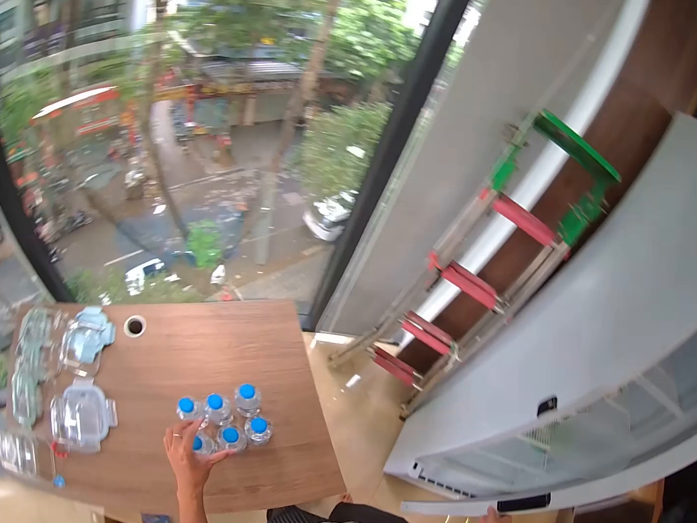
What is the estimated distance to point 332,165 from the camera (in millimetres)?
6673

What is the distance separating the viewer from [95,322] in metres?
0.596

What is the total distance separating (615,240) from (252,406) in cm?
104.9

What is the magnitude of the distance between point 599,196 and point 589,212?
0.057 m

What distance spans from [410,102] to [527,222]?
1.587 feet

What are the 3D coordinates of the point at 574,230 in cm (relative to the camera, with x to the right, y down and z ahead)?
(64.2, -8.0, 67.7)

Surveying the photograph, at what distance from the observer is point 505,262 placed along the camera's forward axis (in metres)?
1.055

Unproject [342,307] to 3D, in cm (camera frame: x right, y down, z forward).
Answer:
(-2.4, 20.3, 132.5)

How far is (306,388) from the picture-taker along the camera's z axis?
0.726 meters

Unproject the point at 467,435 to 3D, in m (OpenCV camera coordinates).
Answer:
(0.446, 0.655, 0.931)

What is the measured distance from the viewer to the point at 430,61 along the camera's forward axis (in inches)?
24.75

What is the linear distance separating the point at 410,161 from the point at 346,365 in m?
1.117

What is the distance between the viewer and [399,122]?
0.764m

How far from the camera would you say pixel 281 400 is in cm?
67.5

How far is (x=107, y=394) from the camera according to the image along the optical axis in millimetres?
510

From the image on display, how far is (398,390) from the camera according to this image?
4.936ft
